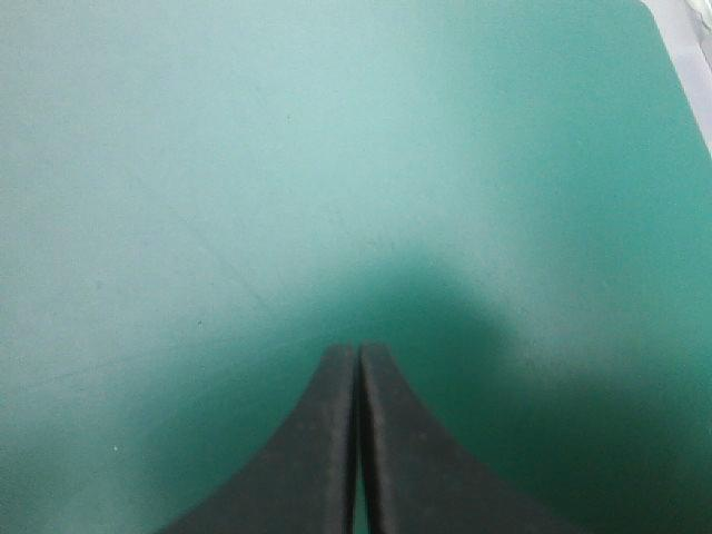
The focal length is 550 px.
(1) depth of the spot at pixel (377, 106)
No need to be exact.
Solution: About 43 cm from the camera.
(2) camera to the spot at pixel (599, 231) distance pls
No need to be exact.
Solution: Its depth is about 55 cm.
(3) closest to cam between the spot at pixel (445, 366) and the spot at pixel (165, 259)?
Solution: I'd say the spot at pixel (165, 259).
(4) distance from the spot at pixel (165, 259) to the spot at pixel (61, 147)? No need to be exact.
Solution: About 8 cm apart.
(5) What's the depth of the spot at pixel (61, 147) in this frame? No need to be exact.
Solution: Roughly 28 cm.
